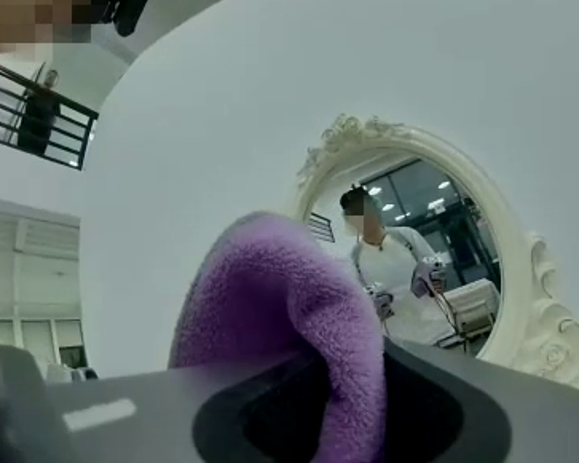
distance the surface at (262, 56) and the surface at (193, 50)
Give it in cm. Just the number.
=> 66
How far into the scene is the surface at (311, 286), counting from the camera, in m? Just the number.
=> 0.09
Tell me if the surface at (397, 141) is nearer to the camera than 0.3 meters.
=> No
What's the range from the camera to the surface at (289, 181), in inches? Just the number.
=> 25
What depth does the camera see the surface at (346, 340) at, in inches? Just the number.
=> 3
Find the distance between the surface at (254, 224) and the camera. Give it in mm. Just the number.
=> 105
